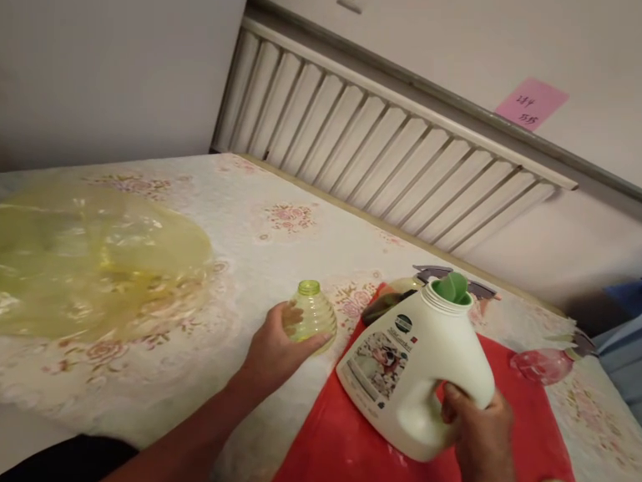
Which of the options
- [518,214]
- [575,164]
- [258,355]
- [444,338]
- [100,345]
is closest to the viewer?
[444,338]

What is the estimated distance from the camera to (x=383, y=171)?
3.144 feet

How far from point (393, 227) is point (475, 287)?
566 millimetres

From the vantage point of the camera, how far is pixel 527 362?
57.3 centimetres

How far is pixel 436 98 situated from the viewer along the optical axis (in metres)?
0.744

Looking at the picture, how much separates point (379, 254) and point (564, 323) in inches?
31.90

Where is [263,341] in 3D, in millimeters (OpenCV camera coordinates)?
(-65, 159, 343)

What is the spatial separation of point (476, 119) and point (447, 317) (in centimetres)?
80.8

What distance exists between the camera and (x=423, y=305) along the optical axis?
300 millimetres

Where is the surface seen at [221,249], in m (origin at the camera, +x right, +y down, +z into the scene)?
(-0.198, 0.021, 0.598)

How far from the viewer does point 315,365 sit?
44.8cm

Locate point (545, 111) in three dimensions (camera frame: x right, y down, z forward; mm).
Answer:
(652, -502, 664)

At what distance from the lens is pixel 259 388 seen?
0.306 metres

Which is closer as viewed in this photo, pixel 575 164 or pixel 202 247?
pixel 202 247

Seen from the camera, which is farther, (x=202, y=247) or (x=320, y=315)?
(x=202, y=247)

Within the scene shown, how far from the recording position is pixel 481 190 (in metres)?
0.840

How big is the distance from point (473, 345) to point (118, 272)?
0.534 metres

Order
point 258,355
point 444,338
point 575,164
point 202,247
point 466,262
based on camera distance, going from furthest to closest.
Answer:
1. point 466,262
2. point 575,164
3. point 202,247
4. point 258,355
5. point 444,338

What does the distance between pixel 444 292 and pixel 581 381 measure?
77.8cm

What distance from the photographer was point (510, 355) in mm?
610

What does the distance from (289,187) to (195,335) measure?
0.703 meters

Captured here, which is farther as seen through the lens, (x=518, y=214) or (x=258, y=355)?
(x=518, y=214)

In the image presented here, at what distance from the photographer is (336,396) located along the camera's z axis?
40.9 centimetres
